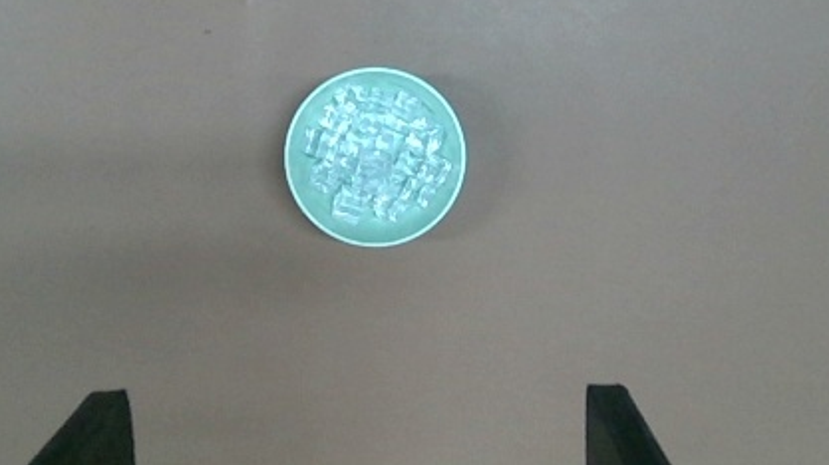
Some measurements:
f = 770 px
The pale green bowl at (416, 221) - right of the hand or not? yes
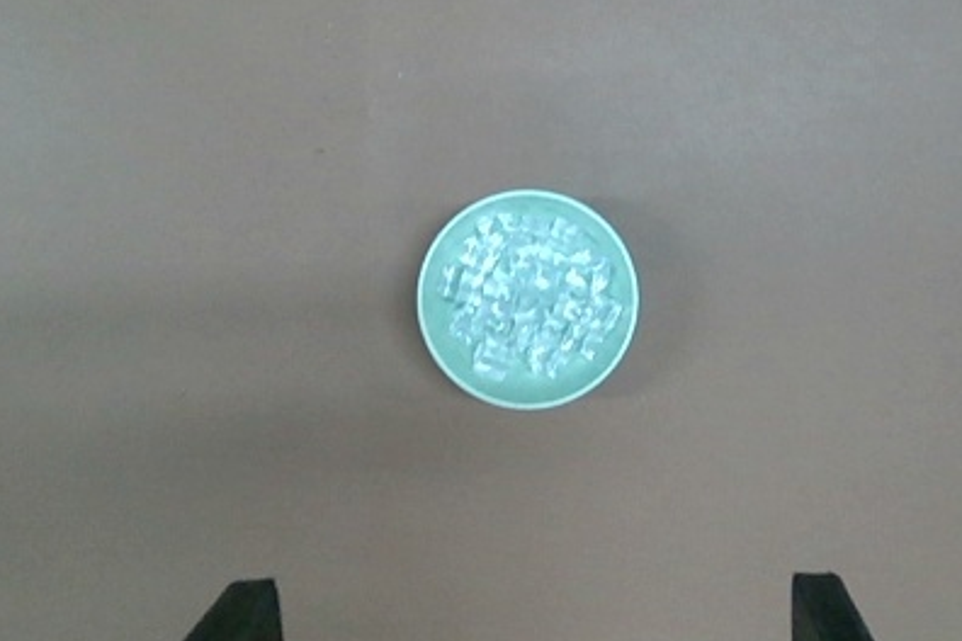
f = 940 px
The pale green bowl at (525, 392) - right of the hand or not? no
